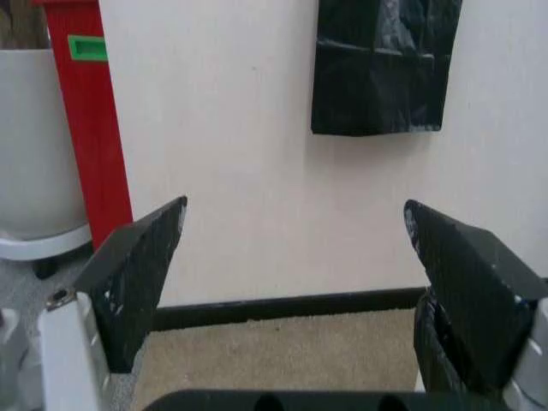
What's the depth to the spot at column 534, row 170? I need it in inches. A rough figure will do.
The depth is 29 in.
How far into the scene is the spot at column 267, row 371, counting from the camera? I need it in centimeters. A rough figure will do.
About 67 cm.
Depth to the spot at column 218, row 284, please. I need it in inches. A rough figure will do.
It's about 29 in away.
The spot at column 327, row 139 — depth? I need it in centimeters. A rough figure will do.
I'd say 63 cm.
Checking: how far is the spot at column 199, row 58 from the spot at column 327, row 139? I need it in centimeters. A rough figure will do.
approx 30 cm
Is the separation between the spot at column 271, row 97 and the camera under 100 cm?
yes
